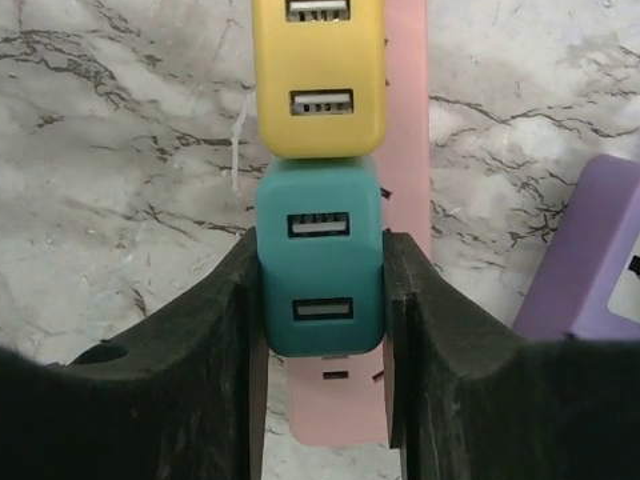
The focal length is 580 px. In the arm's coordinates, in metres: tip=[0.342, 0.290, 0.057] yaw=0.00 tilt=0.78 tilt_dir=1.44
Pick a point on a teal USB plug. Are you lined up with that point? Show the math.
Teal USB plug: pixel (319, 247)
Spot straight below the gripper: (331, 241)
Error right in the picture ~ -0.006 m
Error up in the picture ~ 0.006 m
Picture right, in the arm's axes = (cos(yaw), sin(yaw)) = (cos(0.00), sin(0.00)) = (1.000, 0.000)
Picture up, in the arm's axes = (-sin(yaw), cos(yaw)) = (0.000, 1.000)
Move = error right * picture right + error up * picture up = -0.006 * (1.000, 0.000) + 0.006 * (0.000, 1.000) = (-0.006, 0.006) m
Target = tip + move = (0.342, 0.290) + (-0.006, 0.006) = (0.336, 0.296) m
Length of the move = sqrt((-0.006)**2 + 0.006**2) = 0.008 m
Lined up (within 0.02 m)? 0.008 < 0.02, so yes
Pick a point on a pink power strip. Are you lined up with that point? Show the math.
Pink power strip: pixel (404, 100)
Spot straight below the gripper: (331, 241)
Error right in the picture ~ 0.022 m
Error up in the picture ~ 0.036 m
Picture right, in the arm's axes = (cos(yaw), sin(yaw)) = (cos(0.00), sin(0.00)) = (1.000, 0.000)
Picture up, in the arm's axes = (-sin(yaw), cos(yaw)) = (0.000, 1.000)
Move = error right * picture right + error up * picture up = 0.022 * (1.000, 0.000) + 0.036 * (0.000, 1.000) = (0.022, 0.036) m
Target = tip + move = (0.342, 0.290) + (0.022, 0.036) = (0.364, 0.326) m
Length of the move = sqrt(0.022**2 + 0.036**2) = 0.042 m
Lined up (within 0.02 m)? 0.042 >= 0.02, so no
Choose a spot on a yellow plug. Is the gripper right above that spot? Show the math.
Yellow plug: pixel (318, 54)
Spot straight below the gripper: (331, 241)
Error right in the picture ~ -0.005 m
Error up in the picture ~ 0.045 m
Picture right, in the arm's axes = (cos(yaw), sin(yaw)) = (cos(0.00), sin(0.00)) = (1.000, 0.000)
Picture up, in the arm's axes = (-sin(yaw), cos(yaw)) = (0.000, 1.000)
Move = error right * picture right + error up * picture up = -0.005 * (1.000, 0.000) + 0.045 * (0.000, 1.000) = (-0.005, 0.045) m
Target = tip + move = (0.342, 0.290) + (-0.005, 0.045) = (0.337, 0.335) m
Length of the move = sqrt((-0.005)**2 + 0.045**2) = 0.045 m
Lined up (within 0.02 m)? 0.045 >= 0.02, so no
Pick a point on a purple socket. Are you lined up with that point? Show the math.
Purple socket: pixel (622, 247)
Spot straight below the gripper: (331, 241)
Error right in the picture ~ 0.091 m
Error up in the picture ~ -0.009 m
Picture right, in the arm's axes = (cos(yaw), sin(yaw)) = (cos(0.00), sin(0.00)) = (1.000, 0.000)
Picture up, in the arm's axes = (-sin(yaw), cos(yaw)) = (0.000, 1.000)
Move = error right * picture right + error up * picture up = 0.091 * (1.000, 0.000) + (-0.009) * (0.000, 1.000) = (0.091, -0.009) m
Target = tip + move = (0.342, 0.290) + (0.091, -0.009) = (0.433, 0.281) m
Length of the move = sqrt(0.091**2 + (-0.009)**2) = 0.091 m
Lined up (within 0.02 m)? 0.091 >= 0.02, so no
